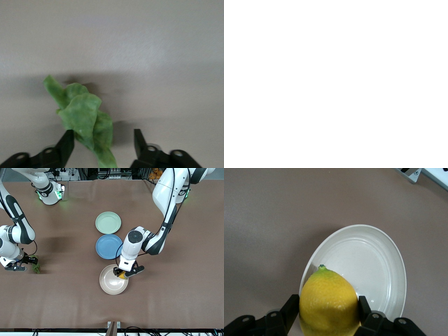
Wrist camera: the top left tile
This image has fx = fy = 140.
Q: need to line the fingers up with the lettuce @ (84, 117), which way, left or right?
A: Looks like left.
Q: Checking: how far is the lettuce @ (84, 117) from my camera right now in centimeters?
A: About 13.8 cm.
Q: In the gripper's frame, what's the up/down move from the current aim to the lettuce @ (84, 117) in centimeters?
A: 2.9 cm up relative to the gripper axis.
